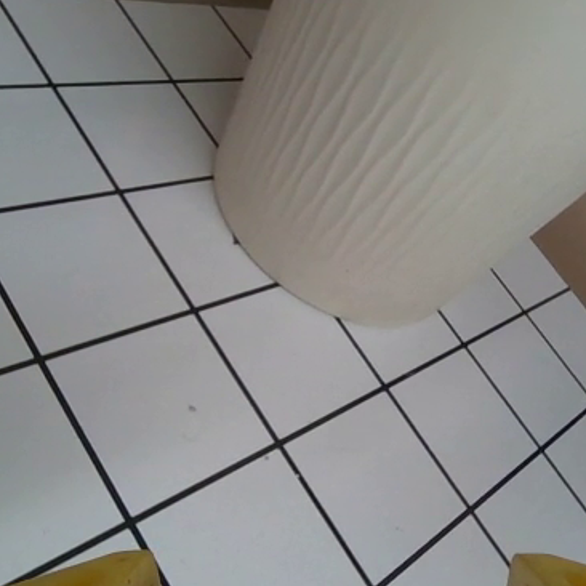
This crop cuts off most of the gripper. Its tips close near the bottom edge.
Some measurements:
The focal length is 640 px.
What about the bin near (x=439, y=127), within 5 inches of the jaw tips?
No.

